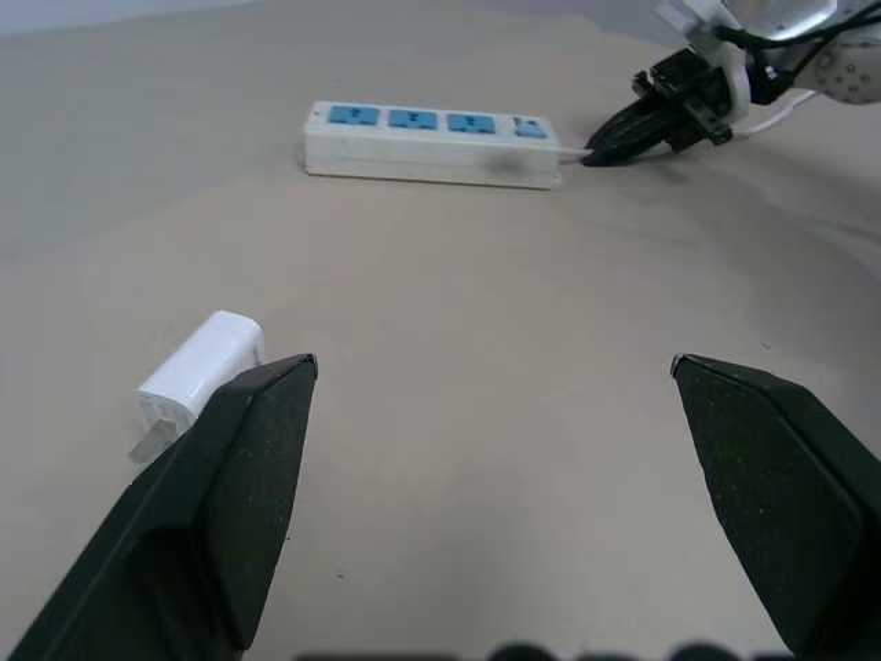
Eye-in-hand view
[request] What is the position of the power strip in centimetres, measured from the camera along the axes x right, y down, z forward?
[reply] (-5.7, -12.6, 35.2)
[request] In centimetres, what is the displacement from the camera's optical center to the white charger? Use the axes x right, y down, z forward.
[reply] (-7.7, 0.5, 19.3)
